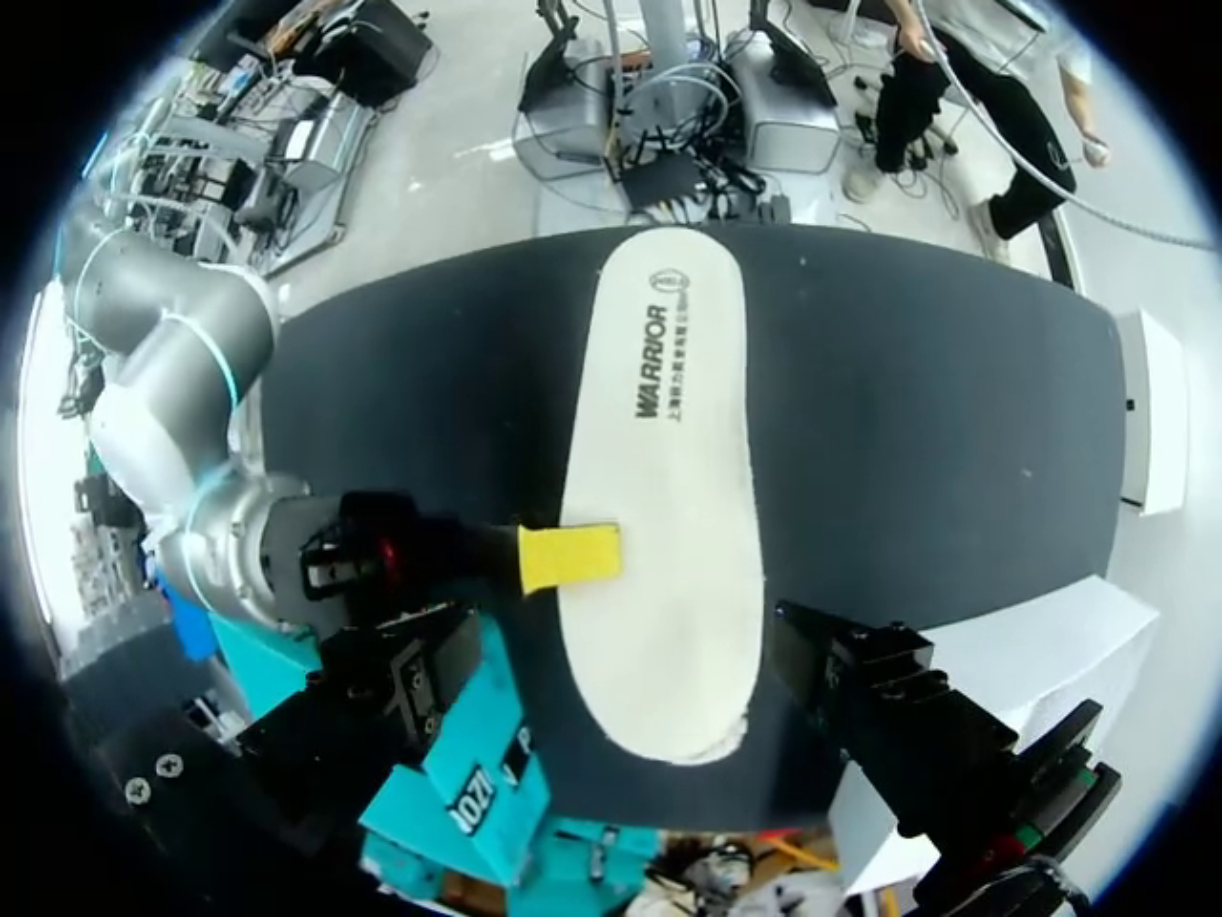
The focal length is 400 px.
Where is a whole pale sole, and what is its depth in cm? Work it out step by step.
Position in the image: (661, 497)
Opposite edges: (564, 497), (755, 497)
Size in pixels = 755 - 564 = 191 px
Real size: about 7.6 cm
Distance = focal length * real size / size in pixels = 400 * 7.6 / 191 = 15.9 cm
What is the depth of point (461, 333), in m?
0.327
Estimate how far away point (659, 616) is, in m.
0.153
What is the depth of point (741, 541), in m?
0.152
